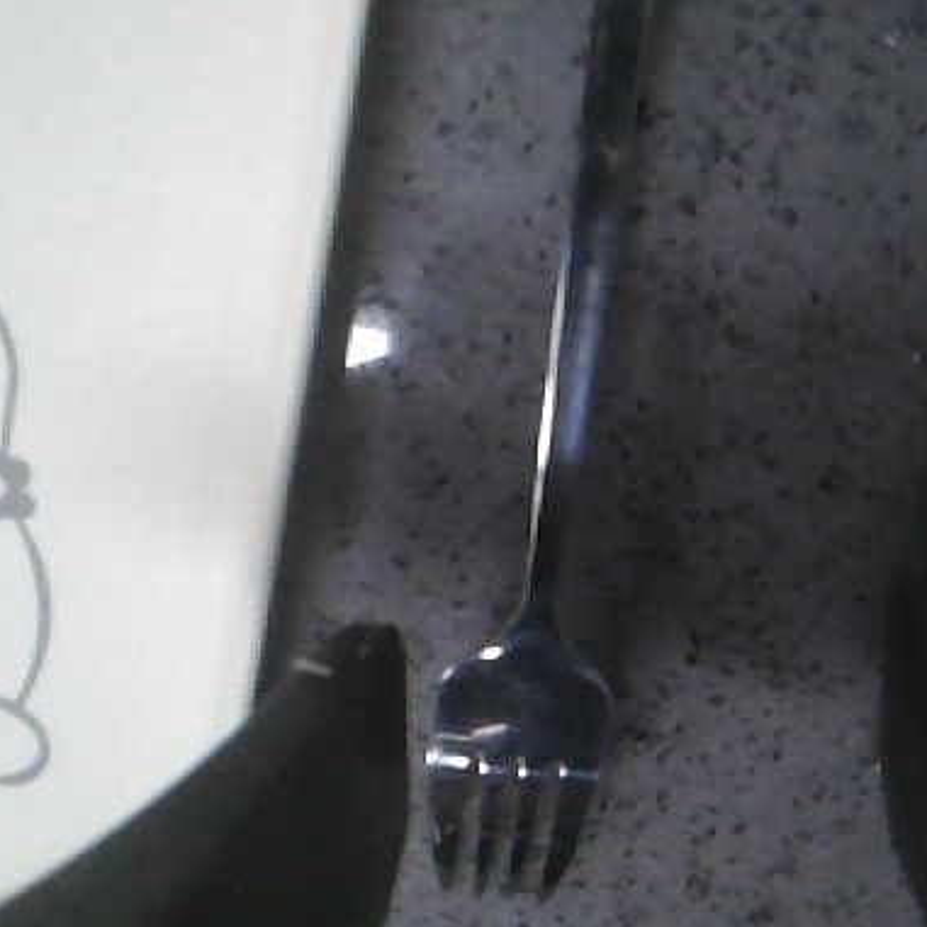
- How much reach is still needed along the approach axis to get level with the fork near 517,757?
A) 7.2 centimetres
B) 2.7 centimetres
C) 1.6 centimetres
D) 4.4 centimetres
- D
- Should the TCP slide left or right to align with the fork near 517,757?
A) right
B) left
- B
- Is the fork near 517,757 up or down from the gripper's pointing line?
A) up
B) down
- B
